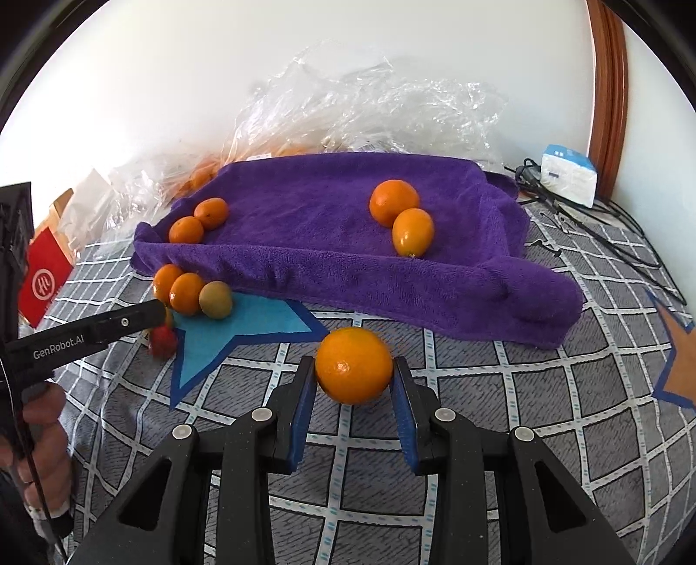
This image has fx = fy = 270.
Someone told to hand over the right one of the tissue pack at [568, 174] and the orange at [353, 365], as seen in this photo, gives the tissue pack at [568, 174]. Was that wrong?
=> no
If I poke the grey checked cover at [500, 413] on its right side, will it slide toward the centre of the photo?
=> yes
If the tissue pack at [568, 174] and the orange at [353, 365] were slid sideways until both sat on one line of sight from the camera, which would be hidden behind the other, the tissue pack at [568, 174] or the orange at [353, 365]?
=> the tissue pack
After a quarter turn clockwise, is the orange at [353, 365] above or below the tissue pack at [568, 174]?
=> above
